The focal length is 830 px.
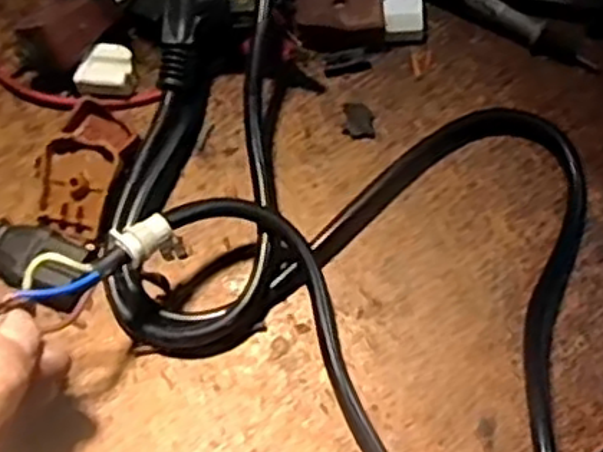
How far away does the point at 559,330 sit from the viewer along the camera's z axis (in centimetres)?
32.7

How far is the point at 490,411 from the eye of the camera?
0.32m

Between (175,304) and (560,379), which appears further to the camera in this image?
(175,304)

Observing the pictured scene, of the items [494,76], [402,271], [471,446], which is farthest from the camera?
[494,76]

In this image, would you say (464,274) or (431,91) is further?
(431,91)

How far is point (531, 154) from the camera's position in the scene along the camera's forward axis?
0.36 metres

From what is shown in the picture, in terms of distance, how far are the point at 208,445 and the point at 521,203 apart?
0.545ft

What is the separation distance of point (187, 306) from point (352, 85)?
0.13m

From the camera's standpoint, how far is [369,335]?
33.4cm

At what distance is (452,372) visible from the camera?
324 millimetres

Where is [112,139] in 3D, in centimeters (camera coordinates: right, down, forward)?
(-8.2, -3.8, 37.8)

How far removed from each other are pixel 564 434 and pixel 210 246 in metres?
0.17

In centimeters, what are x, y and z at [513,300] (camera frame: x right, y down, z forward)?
(8.8, 3.1, 33.4)

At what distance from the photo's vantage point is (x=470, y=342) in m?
0.33

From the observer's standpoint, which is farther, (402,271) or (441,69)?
(441,69)

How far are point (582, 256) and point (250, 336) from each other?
0.14m

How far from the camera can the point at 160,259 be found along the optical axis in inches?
14.04

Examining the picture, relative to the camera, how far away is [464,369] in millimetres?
324

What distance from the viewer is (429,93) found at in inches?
14.97

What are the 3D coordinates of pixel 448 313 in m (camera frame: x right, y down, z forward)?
(0.061, 0.036, 0.335)

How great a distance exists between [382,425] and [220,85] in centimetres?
17.4

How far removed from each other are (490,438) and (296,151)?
151 mm

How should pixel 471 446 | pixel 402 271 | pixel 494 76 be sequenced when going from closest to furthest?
pixel 471 446 < pixel 402 271 < pixel 494 76
